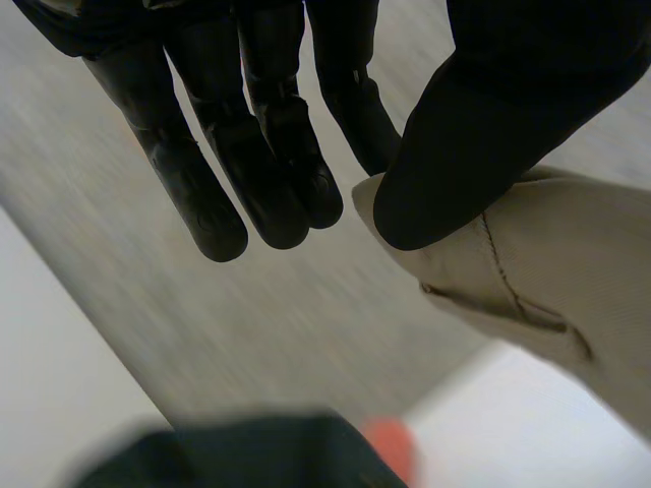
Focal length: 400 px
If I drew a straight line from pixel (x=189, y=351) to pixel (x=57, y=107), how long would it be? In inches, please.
about 16.7 in

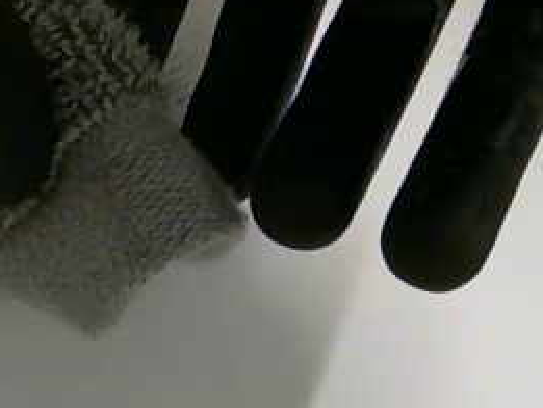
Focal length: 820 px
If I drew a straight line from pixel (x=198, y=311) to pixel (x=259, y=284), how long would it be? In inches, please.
about 0.8 in

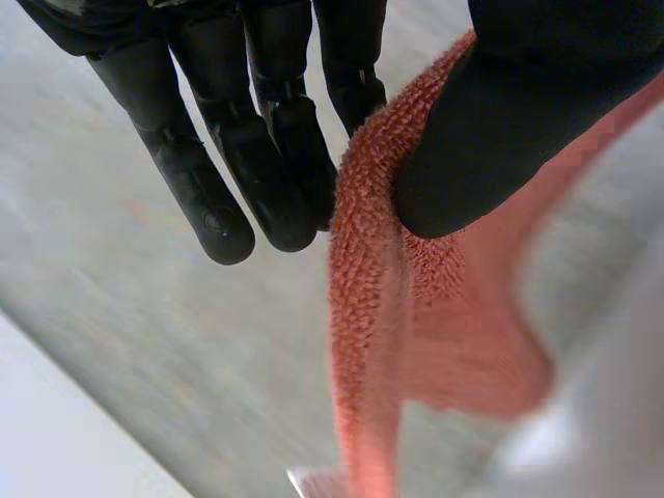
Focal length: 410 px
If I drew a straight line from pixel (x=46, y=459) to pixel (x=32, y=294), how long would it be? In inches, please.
about 8.4 in

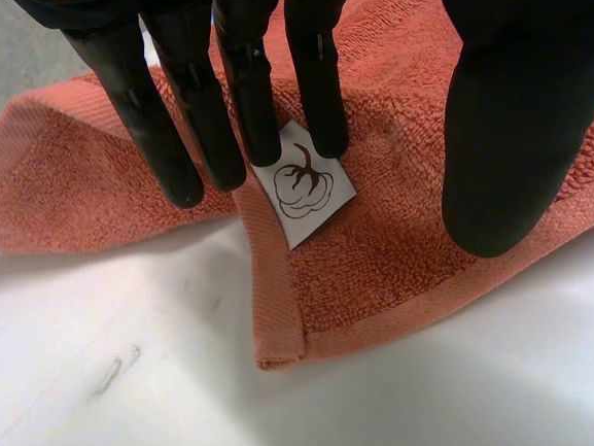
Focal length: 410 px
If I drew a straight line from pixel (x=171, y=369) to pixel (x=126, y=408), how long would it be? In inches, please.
about 0.9 in

